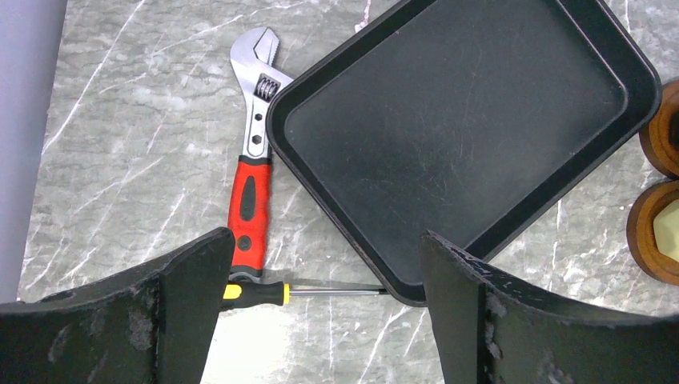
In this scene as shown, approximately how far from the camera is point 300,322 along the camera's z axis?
0.329 metres

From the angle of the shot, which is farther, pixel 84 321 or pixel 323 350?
pixel 323 350

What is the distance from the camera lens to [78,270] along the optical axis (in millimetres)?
314

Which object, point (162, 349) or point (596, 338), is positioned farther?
point (162, 349)

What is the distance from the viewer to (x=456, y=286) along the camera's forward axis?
10.3cm

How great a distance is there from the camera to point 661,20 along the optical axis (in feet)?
1.205

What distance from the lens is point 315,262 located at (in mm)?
331

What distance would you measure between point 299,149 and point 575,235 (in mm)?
295

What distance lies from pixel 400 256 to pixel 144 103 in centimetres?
28.3

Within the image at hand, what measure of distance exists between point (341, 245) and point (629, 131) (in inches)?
11.96

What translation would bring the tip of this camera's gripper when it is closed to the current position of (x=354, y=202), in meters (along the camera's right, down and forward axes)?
(0.021, -0.010, 0.185)

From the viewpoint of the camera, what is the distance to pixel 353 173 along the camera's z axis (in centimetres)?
33.5

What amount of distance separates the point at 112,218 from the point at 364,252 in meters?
0.235

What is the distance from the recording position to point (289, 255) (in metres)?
0.329

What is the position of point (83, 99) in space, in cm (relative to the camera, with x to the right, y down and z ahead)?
(-23.7, -8.8, 31.8)

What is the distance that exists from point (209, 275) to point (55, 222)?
28.7 cm

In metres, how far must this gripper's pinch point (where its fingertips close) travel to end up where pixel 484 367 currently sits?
0.082

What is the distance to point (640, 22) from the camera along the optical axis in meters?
0.365

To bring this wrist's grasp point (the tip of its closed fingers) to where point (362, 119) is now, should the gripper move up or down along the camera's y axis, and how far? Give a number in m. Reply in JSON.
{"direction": "up", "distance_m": 0.090}

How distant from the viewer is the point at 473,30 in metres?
0.350

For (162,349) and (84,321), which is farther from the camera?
(162,349)

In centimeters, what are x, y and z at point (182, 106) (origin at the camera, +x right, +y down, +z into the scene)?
(-14.8, -8.3, 32.5)

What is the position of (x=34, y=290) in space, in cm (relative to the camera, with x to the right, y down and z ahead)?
(-27.6, 8.7, 31.0)

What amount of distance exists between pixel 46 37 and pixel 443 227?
418mm

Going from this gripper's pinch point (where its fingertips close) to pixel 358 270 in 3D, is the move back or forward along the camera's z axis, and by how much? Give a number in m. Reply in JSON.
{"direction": "forward", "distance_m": 0.185}

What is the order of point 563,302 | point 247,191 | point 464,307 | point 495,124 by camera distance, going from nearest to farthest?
point 563,302, point 464,307, point 247,191, point 495,124

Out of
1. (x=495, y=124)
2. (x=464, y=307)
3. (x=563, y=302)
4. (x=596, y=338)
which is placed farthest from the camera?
(x=495, y=124)
